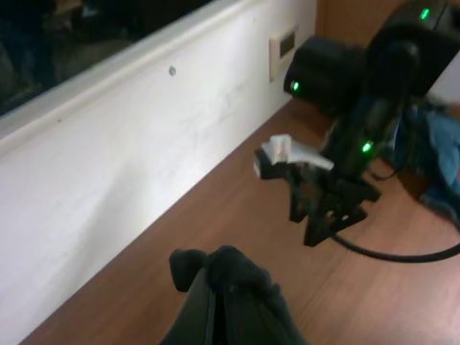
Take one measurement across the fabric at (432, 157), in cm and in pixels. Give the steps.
Physical size ≈ 26.2 cm
Opposite edges: (428, 107), (437, 212)
Size in the image = √((437 - 428)² + (212 - 107)²) = 105 px
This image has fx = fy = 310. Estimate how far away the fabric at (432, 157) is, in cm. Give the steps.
Distance from the camera = focal length × physical size / size in the image = 310 × 26.2 / 105 = 77.4 cm
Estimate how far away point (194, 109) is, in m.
0.720
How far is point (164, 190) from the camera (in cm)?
76.4
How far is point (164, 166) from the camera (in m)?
0.726
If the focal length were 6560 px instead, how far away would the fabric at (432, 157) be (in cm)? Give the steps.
Distance from the camera = focal length × physical size / size in the image = 6560 × 26.2 / 105 = 1636.9 cm
